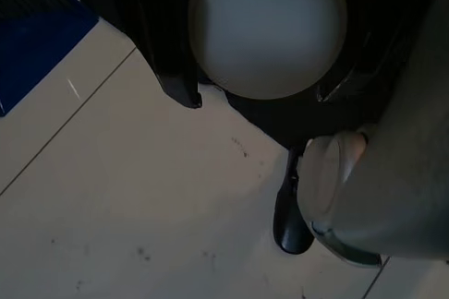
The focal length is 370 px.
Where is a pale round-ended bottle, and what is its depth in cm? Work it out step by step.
Pixel: (265, 17)
Edge pixels: (189, 6), (345, 6)
Apparent size = 345 − 189 = 156 px
Actual size ≈ 3.2 cm
Distance = focal length × actual size ÷ apparent size = 370 × 3.2 ÷ 156 = 7.6 cm
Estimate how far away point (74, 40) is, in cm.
64.7
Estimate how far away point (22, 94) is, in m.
0.63
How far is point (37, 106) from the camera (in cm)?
64.1
